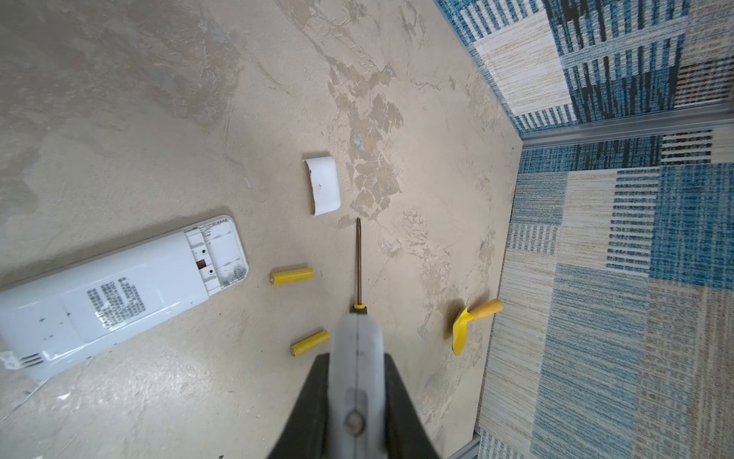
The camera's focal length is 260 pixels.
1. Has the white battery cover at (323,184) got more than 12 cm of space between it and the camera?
yep
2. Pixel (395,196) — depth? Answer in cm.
35.6 cm
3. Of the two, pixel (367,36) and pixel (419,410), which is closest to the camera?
pixel (367,36)
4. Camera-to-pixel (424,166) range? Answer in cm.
39.6 cm
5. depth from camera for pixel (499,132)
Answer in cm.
57.3 cm
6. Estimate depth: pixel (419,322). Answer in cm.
41.8 cm
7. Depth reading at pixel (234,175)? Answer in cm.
21.8 cm
